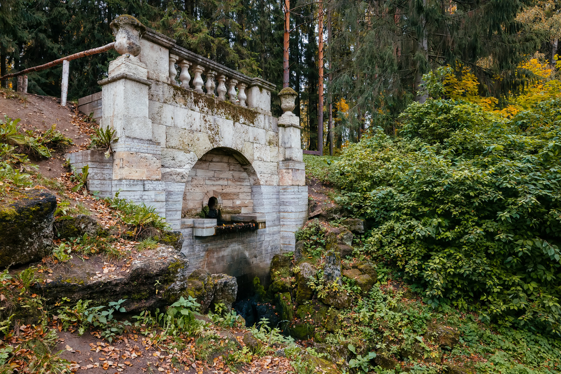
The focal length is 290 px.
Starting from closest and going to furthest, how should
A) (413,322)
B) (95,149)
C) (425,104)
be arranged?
1. (95,149)
2. (413,322)
3. (425,104)

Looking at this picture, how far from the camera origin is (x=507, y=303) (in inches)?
196

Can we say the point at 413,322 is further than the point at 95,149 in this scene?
Yes

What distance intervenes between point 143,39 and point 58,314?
4.13m

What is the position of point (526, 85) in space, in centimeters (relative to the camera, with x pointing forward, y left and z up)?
(975, -820, 339)

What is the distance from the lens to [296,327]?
569 centimetres

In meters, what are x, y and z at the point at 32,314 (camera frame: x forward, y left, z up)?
(2.46, 2.08, -1.07)

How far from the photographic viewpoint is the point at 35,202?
2854 mm

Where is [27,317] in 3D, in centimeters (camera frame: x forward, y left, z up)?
(242, 210, -108)

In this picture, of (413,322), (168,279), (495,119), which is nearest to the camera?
(168,279)

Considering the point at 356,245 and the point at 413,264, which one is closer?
the point at 413,264

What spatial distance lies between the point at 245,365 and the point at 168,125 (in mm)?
3876

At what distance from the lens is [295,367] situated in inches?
140

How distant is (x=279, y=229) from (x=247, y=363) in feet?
14.2

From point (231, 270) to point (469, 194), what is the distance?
4.95 metres

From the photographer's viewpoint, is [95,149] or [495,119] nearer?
[95,149]

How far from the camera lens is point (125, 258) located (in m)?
3.32

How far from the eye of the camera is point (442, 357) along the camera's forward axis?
182 inches

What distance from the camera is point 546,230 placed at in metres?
4.79

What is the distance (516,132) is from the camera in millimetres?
6645

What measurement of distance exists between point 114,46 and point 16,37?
926 cm

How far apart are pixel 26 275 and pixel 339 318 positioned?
15.0ft

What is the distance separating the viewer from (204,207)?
6.19 m
